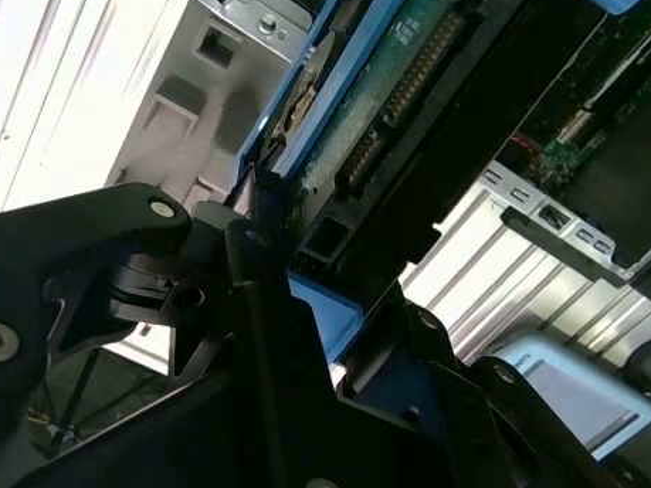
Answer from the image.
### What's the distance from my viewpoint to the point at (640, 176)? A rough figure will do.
around 17 inches

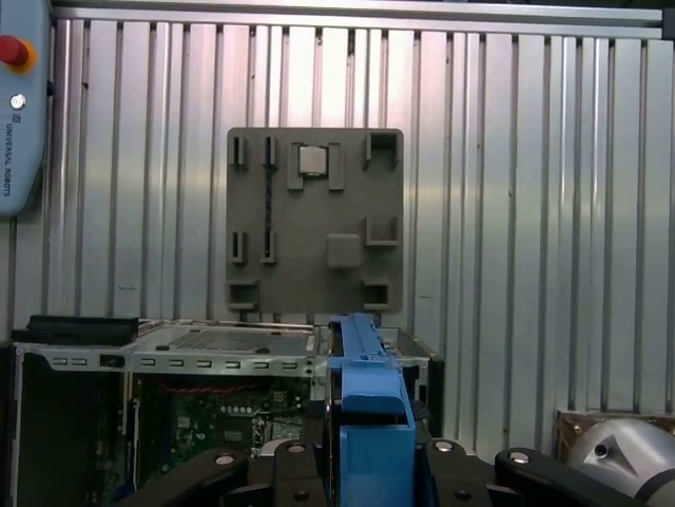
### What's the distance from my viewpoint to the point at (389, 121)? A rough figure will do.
around 20 inches

